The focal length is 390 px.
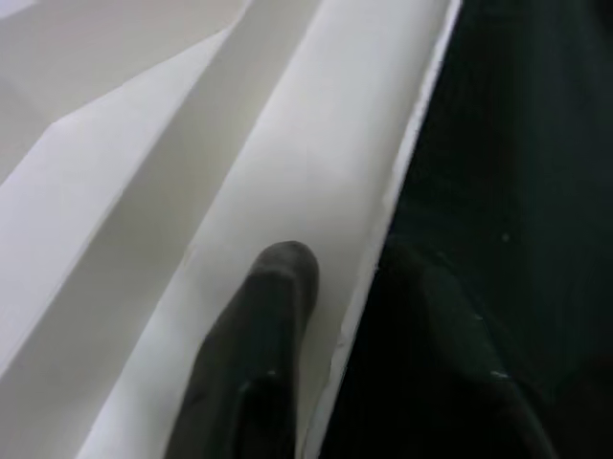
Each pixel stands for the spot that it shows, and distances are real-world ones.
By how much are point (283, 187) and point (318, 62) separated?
0.218 ft

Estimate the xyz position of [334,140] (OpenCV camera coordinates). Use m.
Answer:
(0.009, -0.033, 0.144)

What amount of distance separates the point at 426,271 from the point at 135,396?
89mm

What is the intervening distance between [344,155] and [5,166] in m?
0.171

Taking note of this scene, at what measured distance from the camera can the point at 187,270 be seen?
0.124m

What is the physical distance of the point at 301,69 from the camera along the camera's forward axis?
0.550ft

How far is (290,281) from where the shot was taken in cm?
6.9

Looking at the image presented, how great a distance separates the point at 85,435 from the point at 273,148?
0.106 meters

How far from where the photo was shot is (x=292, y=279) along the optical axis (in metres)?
0.070

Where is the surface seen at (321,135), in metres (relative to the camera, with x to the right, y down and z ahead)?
(0.004, -0.035, 0.146)

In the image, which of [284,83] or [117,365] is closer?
[117,365]

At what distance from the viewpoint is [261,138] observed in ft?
0.492

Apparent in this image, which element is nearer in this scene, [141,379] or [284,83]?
[141,379]

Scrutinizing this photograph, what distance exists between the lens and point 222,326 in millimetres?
65

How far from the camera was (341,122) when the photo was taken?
0.485 feet

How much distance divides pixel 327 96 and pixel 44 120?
0.166 metres

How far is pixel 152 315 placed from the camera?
0.117 m

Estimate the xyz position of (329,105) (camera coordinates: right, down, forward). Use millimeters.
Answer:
(8, -49, 154)

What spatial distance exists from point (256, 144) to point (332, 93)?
38 millimetres

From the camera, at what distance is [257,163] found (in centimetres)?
14.4
